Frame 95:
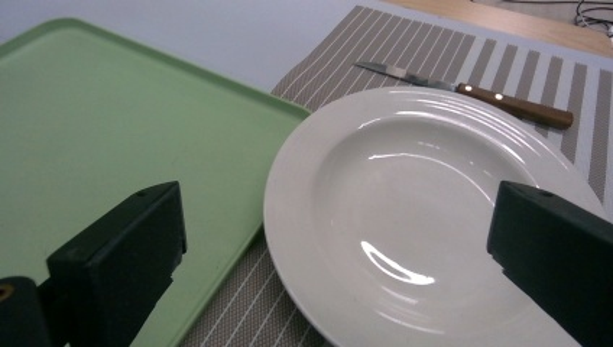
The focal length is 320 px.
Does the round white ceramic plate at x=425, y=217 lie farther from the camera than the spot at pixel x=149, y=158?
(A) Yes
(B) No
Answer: B
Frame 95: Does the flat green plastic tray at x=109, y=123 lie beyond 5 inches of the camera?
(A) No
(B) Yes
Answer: B
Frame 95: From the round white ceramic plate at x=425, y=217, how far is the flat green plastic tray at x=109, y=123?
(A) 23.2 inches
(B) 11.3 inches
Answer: B
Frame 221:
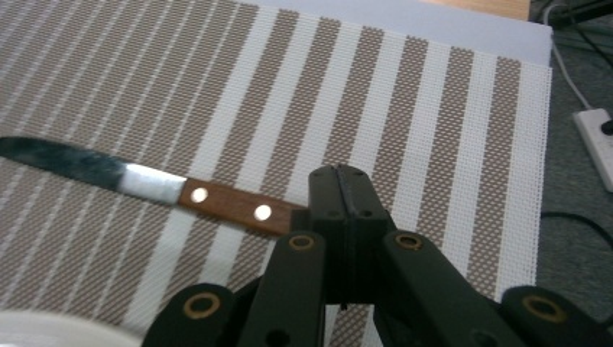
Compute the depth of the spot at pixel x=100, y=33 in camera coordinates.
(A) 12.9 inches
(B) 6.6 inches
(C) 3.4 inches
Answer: B
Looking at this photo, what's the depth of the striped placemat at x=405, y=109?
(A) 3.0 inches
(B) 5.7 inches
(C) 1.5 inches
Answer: B
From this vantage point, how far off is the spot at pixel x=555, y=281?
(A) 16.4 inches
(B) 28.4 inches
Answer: B
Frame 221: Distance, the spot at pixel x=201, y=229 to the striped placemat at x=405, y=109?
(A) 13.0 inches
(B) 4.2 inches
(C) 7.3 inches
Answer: B
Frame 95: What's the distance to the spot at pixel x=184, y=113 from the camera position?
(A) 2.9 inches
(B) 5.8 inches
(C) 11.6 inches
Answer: C
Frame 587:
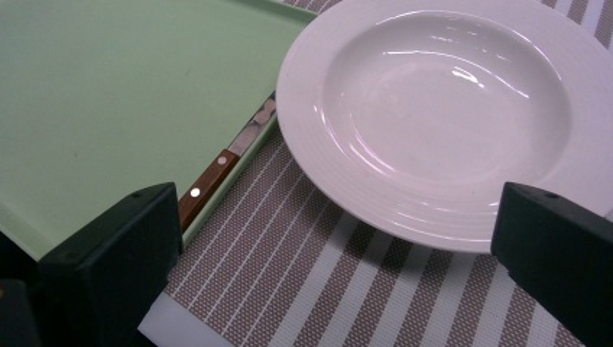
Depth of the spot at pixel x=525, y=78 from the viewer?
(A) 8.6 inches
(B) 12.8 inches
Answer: A
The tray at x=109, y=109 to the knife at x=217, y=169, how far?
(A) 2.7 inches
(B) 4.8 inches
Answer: B
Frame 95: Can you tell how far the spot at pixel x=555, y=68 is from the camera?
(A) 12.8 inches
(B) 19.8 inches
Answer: A
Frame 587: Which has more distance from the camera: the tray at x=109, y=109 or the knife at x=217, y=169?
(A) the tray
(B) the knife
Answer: A
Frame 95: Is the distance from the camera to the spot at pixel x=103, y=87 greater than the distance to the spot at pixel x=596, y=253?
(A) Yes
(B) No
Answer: A
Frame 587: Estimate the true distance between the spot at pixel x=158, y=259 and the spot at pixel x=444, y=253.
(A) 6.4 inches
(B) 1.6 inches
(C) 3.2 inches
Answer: A
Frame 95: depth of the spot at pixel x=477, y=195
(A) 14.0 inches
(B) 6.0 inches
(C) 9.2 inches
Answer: C
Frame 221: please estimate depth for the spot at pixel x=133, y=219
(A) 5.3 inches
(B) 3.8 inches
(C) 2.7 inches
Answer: A
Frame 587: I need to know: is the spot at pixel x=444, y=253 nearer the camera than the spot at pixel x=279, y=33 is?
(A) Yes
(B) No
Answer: A
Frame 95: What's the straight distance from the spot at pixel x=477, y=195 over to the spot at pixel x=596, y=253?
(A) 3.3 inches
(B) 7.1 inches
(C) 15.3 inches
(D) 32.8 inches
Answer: B
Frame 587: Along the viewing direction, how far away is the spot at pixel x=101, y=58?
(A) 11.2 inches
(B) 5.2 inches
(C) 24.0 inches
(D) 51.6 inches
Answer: A
